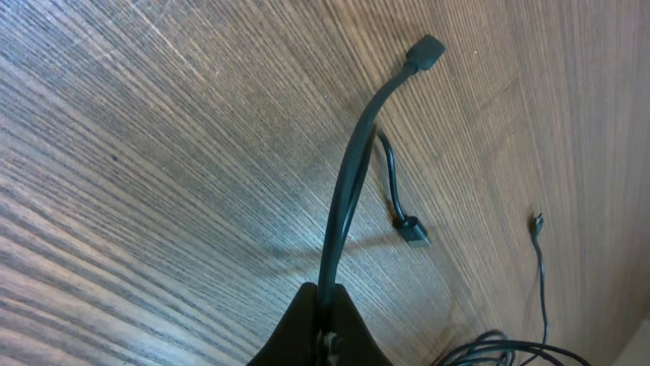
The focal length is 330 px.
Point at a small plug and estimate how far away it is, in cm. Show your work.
Pixel: (425, 52)
Opposite edges: (414, 44), (433, 63)
Size in the image = √((433 - 414)² + (63 - 44)²) = 27 px
Real size ≈ 1.3 cm
Distance = focal length · real size / size in the image = 330 · 1.3 / 27 = 15.9 cm
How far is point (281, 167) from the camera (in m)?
0.145
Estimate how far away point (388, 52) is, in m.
0.154
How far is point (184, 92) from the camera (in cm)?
11.5
